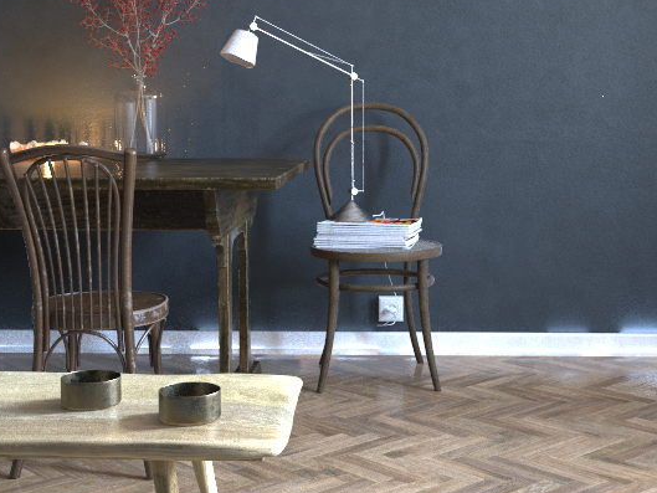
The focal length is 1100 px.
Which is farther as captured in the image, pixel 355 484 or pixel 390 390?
pixel 390 390

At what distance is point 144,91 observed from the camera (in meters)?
3.72

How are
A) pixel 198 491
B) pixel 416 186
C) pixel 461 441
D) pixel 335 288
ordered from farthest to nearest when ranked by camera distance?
pixel 416 186 → pixel 335 288 → pixel 461 441 → pixel 198 491

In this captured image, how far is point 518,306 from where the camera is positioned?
13.2ft

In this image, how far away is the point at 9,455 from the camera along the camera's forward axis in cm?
126

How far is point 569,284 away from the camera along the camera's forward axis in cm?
401

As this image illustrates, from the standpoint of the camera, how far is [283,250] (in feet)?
13.3

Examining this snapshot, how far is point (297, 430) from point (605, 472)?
0.86 meters

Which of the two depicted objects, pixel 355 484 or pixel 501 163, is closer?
pixel 355 484

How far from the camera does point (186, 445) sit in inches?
46.7

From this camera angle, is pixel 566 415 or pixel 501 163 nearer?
pixel 566 415

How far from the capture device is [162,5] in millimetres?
3683

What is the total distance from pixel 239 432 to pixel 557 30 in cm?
299

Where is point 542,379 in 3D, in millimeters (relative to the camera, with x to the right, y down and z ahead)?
(710, 440, 3670)

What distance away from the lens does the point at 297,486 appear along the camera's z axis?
2.67 meters

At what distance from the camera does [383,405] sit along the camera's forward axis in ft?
11.0

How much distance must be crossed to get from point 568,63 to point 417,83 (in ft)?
1.79

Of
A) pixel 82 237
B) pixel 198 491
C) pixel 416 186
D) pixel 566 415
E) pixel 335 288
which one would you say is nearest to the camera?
pixel 198 491

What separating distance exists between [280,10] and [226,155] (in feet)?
1.85

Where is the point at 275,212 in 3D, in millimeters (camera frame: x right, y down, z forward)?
(-196, -124, 4052)

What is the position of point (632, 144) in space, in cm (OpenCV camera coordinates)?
(110, -37, 393)

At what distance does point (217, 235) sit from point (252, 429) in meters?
1.80

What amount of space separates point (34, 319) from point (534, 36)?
2.10 meters
